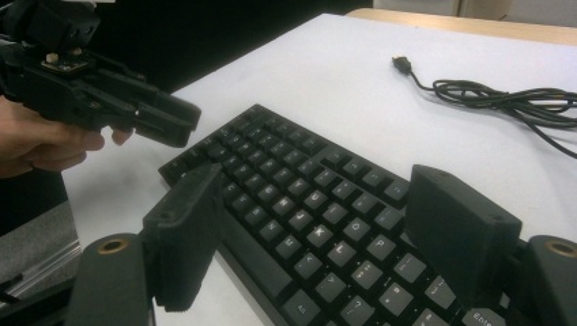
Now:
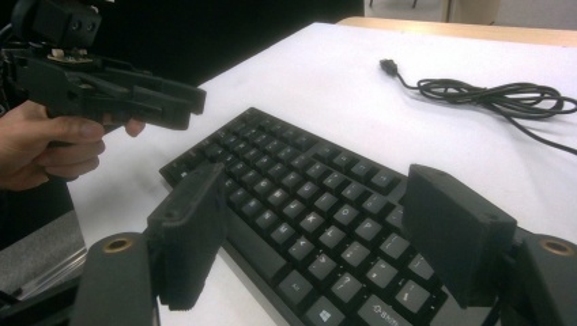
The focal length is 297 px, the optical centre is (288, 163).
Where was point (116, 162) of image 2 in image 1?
[114, 158]
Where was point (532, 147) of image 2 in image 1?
[557, 159]
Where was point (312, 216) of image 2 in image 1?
[320, 229]
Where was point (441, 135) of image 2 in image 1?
[458, 142]
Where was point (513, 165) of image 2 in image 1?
[537, 178]
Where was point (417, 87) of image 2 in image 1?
[432, 88]
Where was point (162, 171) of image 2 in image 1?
[162, 170]
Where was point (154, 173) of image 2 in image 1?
[153, 171]
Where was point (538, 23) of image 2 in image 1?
[552, 18]
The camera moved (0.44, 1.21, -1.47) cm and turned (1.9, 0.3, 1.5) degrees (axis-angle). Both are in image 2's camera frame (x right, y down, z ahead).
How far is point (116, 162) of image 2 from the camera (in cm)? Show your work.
Same point in image 1: (114, 158)
Lens distortion: small
Corrected for the turn = (114, 158) rotated by (-1.9, -0.3, -1.5) degrees = (112, 172)
Shift in y = 172 - 162 = 10 px
Pixels from centre = 172 - 163 = 9 px
Depth = (focal length · move down - pixels from centre · move ahead) / shift = (297 · 1.21 - 9 · (-1.47)) / 10 = (359.37 - (-13.23)) / 10 = 372.6 / 10 = 37.3 cm
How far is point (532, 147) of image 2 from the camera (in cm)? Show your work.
Same point in image 1: (557, 159)
Lens distortion: small
Corrected for the turn = (557, 159) rotated by (-1.9, -0.3, -1.5) degrees = (554, 162)
Shift in x = 554 - 532 = 22 px
Pixels from centre = 554 - 288 = 266 px
Depth = (focal length · move right - pixels from centre · move ahead) / shift = (297 · 0.44 - 266 · (-1.47)) / 22 = (130.68 - (-391.02)) / 22 = 521.7 / 22 = 23.7 cm
